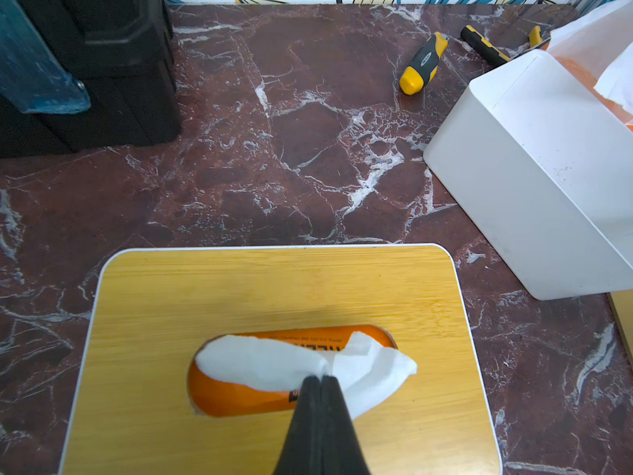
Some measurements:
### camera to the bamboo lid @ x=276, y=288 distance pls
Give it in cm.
Looks like 15.5cm.

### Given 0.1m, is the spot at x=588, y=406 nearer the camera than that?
no

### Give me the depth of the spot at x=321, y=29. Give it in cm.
Roughly 38.1cm from the viewpoint.

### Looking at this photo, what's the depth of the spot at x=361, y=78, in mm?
Looks like 359mm.

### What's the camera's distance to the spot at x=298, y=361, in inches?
The depth is 4.4in.

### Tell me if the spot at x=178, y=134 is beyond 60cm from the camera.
no

